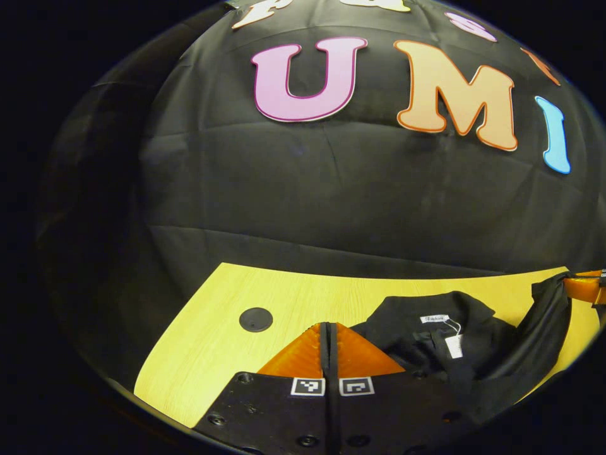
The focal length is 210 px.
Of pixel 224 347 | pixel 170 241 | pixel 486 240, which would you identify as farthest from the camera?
pixel 170 241

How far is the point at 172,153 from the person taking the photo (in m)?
0.464

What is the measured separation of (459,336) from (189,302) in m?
0.427

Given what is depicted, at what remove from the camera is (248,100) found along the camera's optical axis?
404 mm

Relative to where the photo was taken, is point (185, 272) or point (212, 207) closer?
point (212, 207)

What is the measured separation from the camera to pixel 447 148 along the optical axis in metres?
0.312

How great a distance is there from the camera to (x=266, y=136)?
1.408 feet

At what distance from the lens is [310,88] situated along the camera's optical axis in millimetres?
354

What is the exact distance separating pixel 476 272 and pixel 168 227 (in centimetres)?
94.5

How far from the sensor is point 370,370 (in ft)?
0.245

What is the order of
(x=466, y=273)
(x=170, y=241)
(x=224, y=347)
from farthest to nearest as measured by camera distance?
(x=170, y=241) > (x=466, y=273) > (x=224, y=347)

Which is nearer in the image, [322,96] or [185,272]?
[322,96]

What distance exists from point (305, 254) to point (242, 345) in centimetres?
32.4

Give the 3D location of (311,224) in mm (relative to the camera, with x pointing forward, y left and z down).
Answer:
(475, -20, -8)

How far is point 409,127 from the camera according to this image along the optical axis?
32.4 centimetres

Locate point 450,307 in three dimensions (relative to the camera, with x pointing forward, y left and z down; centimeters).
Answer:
(22.6, -22.7, 14.5)

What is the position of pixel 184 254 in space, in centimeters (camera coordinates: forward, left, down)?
(56.8, 39.7, 9.7)

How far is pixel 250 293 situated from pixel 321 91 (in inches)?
19.22

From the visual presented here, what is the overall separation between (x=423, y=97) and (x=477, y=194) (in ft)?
0.928

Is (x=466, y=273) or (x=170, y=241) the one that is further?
(x=170, y=241)

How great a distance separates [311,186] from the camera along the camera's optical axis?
443 mm

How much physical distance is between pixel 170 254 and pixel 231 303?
0.450m

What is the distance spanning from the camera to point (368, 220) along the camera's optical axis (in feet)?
1.422
